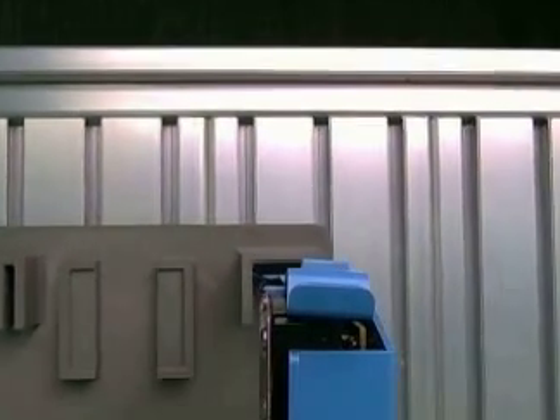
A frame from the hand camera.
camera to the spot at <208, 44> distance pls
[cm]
118.5
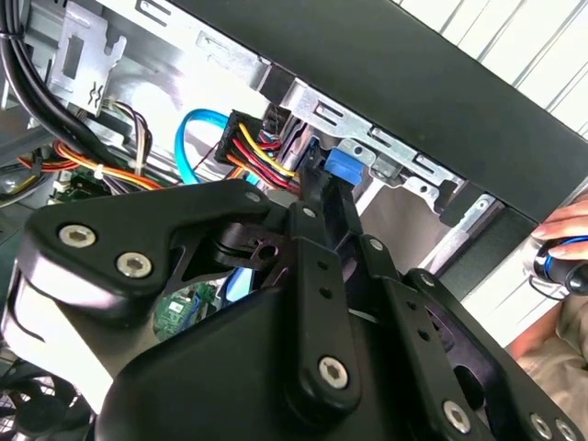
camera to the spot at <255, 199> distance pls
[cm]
11.2
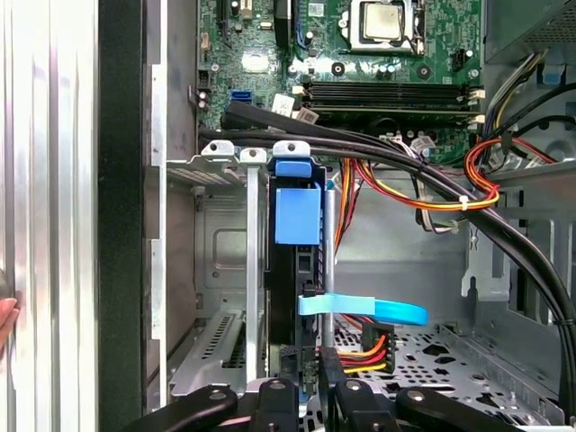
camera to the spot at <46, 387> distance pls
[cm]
32.6
